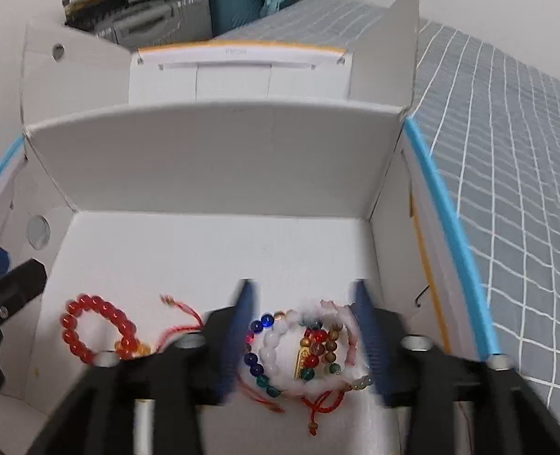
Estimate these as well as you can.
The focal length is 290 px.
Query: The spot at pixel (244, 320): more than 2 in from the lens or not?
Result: yes
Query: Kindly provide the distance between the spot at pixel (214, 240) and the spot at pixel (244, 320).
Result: approx. 159 mm
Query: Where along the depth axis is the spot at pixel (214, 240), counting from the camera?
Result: approx. 250 mm
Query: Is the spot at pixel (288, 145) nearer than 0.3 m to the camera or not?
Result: yes
